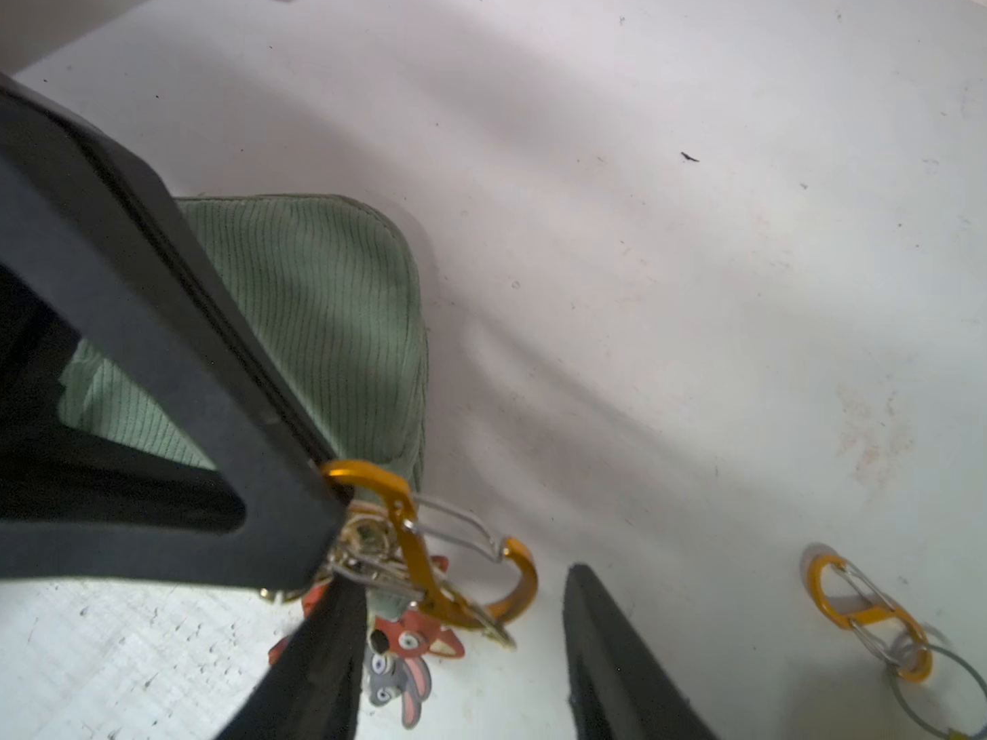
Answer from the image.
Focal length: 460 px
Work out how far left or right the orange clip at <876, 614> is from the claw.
16.7 centimeters to the right.
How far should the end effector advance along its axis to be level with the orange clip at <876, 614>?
5.7 centimeters.
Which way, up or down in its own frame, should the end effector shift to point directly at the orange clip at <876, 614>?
Down.
